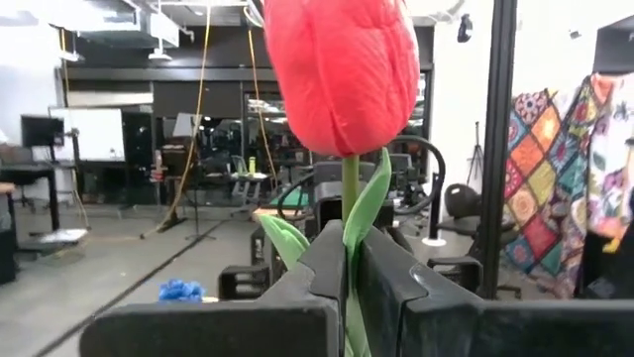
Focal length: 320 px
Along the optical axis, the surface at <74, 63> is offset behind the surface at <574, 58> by 4.5ft.
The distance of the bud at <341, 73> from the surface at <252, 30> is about 17.7ft.
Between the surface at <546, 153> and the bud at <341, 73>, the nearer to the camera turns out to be the bud at <341, 73>.
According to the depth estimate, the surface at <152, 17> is 13.7ft from the camera.
